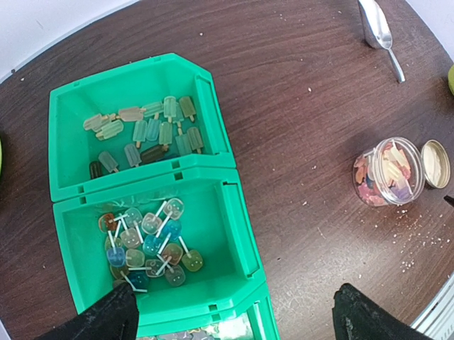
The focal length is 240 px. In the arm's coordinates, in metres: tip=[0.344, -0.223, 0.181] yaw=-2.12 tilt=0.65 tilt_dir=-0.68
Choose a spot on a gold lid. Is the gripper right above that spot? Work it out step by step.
Gold lid: pixel (435, 159)
Going straight down, the gripper lands at: (219, 257)
Offset right in the image ≈ 0.379 m
Offset up in the image ≈ 0.137 m
Image right, in the arm's axes = (cos(yaw), sin(yaw)) = (cos(-2.12), sin(-2.12)) = (-0.522, -0.853)
Image up, in the arm's axes = (-sin(yaw), cos(yaw)) = (0.853, -0.522)
Move = offset right × image right + offset up × image up = 0.379 × (-0.522, -0.853) + 0.137 × (0.853, -0.522) = (-0.081, -0.395) m
Goal = tip + move = (0.344, -0.223) + (-0.081, -0.395) = (0.263, -0.618) m
Length of the move = √((-0.081)² + (-0.395)²) = 0.403 m
Lined up (within 0.02 m)? 0.403 ≥ 0.02, so no
